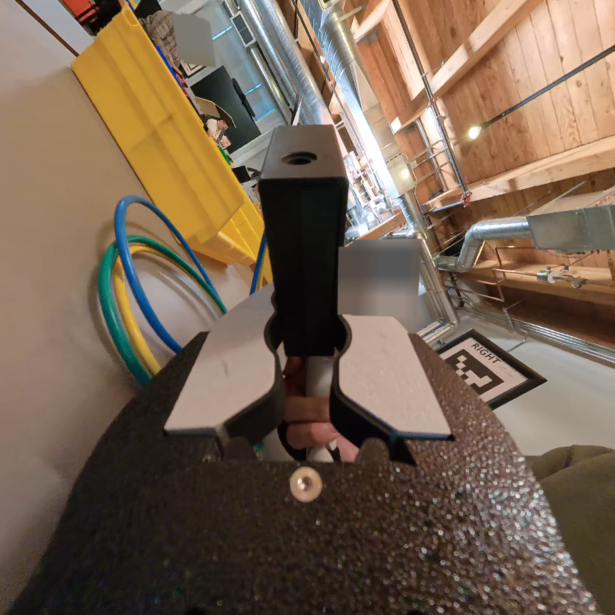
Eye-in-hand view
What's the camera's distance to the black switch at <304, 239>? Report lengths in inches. About 3.4 in from the camera.
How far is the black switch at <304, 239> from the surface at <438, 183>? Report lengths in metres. That's roughly 4.904 m.
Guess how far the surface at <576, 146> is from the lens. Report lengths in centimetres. Roughly 223.9 cm.
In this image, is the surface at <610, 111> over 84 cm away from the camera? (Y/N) Y
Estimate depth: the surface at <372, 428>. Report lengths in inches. Looks like 2.6 in.
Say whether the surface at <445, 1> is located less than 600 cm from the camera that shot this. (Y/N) Y
